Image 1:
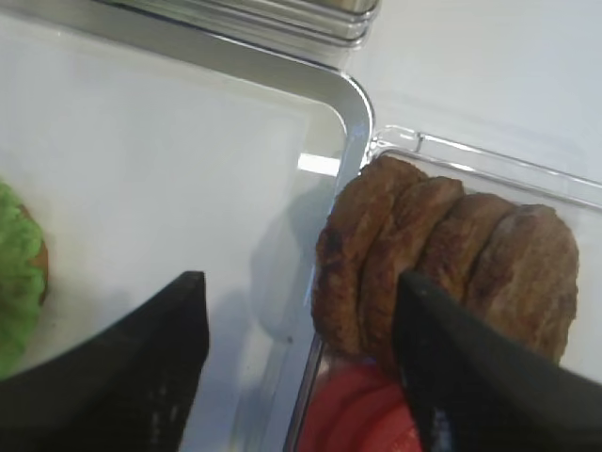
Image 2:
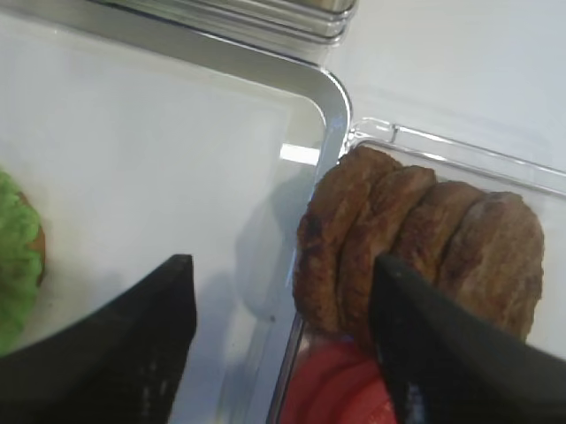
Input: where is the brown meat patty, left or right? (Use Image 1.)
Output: Right.
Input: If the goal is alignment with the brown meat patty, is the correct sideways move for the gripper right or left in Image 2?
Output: Right.
